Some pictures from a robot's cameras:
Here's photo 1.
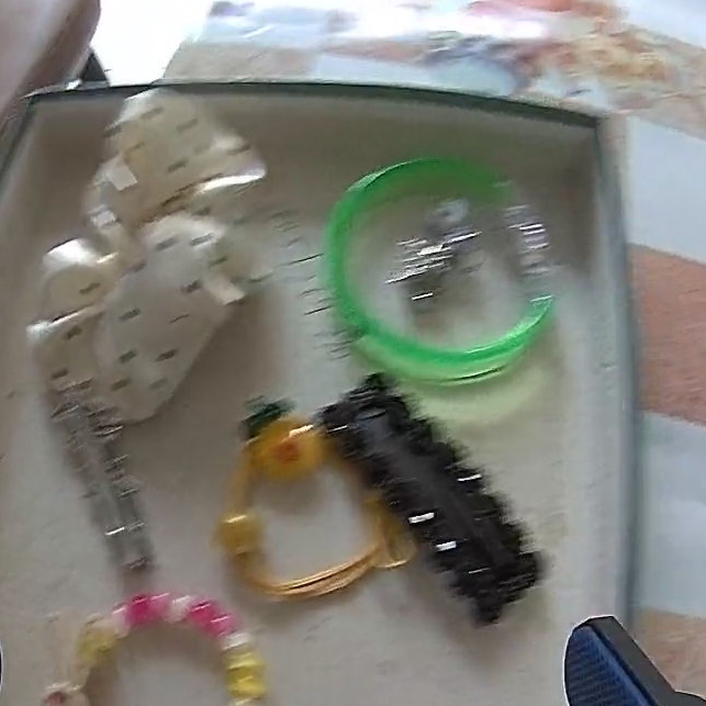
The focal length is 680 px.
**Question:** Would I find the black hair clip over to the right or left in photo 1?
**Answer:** right

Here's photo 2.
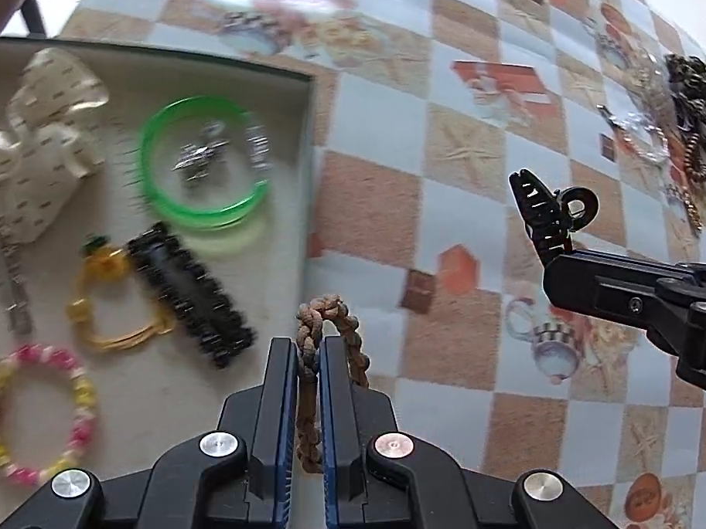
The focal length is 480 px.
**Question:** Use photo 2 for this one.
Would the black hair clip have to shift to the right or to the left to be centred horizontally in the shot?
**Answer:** right

